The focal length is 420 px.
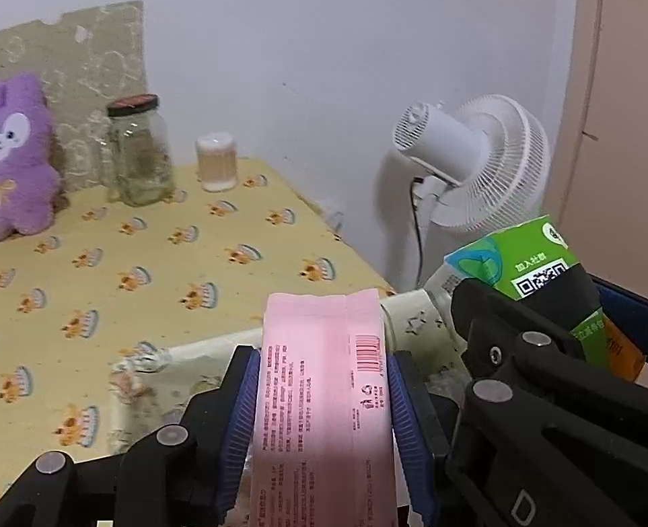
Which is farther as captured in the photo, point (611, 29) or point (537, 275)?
point (611, 29)

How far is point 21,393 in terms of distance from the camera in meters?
0.257

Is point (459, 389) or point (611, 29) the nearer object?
point (459, 389)

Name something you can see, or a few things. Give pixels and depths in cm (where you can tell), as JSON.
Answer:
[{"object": "yellow tablecloth", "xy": [11, 320], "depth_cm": 32.3}, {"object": "pink soft pack", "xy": [323, 406], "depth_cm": 11.2}, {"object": "small cup", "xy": [217, 165], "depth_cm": 54.3}, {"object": "cream fabric bin", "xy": [173, 366], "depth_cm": 18.2}, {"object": "glass jar", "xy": [135, 151]}, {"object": "purple plush toy", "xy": [11, 158], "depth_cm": 41.0}]

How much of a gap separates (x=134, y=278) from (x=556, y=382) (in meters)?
0.398

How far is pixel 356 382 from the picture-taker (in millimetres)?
117

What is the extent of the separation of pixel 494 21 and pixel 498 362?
3.079 ft

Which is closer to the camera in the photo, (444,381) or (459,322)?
(459,322)

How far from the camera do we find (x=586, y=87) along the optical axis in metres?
0.868

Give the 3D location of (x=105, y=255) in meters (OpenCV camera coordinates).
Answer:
(-0.245, -0.008, 0.422)

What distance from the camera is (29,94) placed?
42.4 centimetres

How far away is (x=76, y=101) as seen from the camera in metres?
0.501

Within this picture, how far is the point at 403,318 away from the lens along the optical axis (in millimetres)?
224

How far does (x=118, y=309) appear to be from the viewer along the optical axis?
349 millimetres

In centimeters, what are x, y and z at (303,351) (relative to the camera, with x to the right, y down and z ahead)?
(-0.6, 2.7, 12.4)

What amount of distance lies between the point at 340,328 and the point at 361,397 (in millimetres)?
25

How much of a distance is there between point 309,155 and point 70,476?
2.365 feet

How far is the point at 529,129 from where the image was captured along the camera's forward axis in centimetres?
61.0
